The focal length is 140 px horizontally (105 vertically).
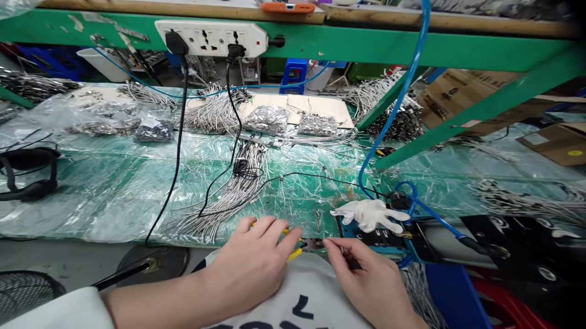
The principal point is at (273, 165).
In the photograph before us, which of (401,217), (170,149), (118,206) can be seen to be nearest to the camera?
(401,217)

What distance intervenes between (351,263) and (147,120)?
977 mm

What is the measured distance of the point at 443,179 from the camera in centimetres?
66.7

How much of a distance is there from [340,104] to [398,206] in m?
0.913

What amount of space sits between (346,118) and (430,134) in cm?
50.5

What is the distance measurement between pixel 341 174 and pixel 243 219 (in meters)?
0.543

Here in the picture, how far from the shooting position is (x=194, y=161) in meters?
0.654

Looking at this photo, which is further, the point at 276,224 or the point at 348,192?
the point at 348,192

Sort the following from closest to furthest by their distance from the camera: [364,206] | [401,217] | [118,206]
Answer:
[401,217], [364,206], [118,206]

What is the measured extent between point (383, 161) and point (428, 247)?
0.459m

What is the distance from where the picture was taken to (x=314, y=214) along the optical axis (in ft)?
1.689

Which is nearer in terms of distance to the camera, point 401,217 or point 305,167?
point 401,217

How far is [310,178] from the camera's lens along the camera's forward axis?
24.00 inches

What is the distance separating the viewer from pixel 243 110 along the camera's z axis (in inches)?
34.46

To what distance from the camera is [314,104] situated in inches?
37.01

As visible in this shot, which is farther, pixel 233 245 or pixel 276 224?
pixel 276 224

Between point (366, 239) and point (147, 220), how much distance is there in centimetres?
72.3

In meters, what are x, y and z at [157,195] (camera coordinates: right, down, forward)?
(-0.444, 0.154, 0.553)

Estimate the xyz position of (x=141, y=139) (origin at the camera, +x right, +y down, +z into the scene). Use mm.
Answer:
(-626, -164, 684)

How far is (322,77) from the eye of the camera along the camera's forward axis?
2175 millimetres

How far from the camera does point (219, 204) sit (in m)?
0.524

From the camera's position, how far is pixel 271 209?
51.8cm

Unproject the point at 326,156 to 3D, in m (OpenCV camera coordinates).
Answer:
(0.255, -0.062, 0.688)
